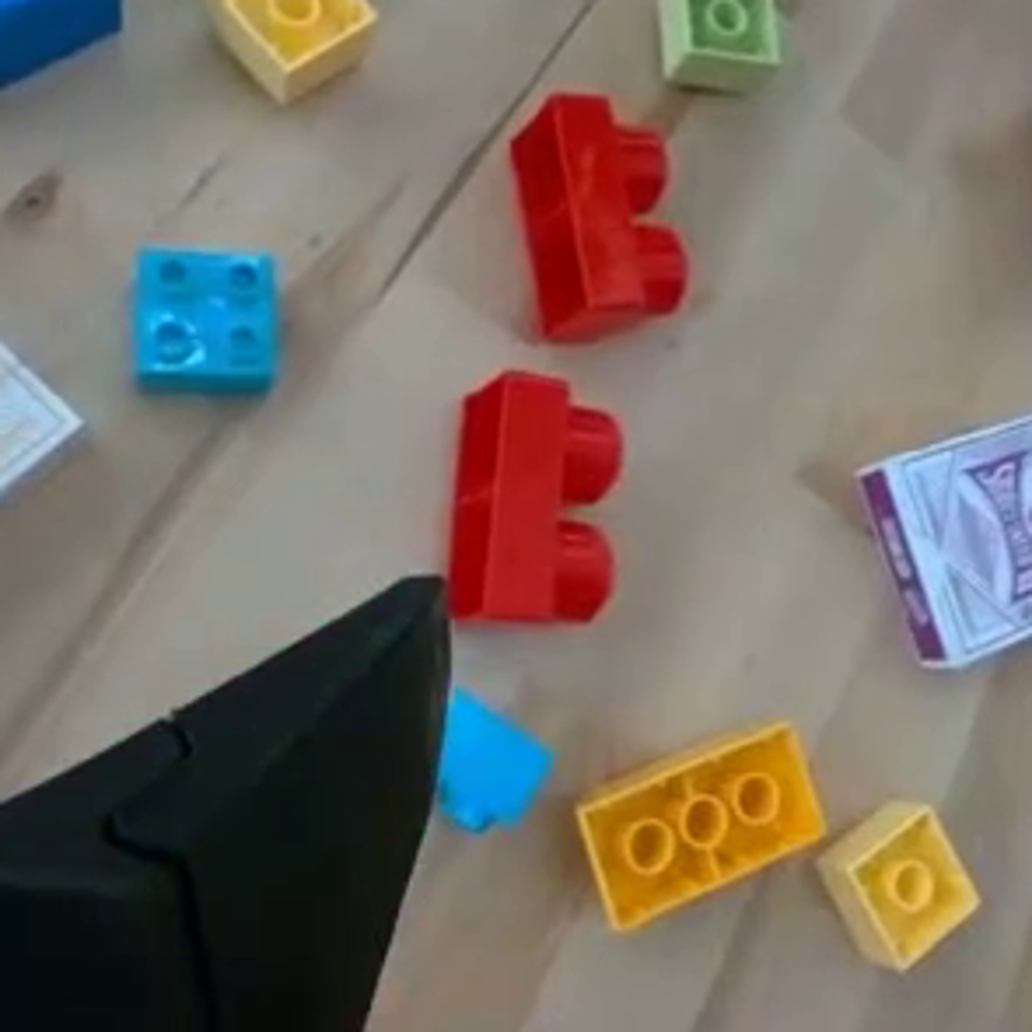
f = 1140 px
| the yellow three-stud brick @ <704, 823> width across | 4 cm. |
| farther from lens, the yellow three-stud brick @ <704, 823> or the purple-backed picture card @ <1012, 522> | The purple-backed picture card. |
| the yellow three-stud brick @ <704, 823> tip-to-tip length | 6 cm. |
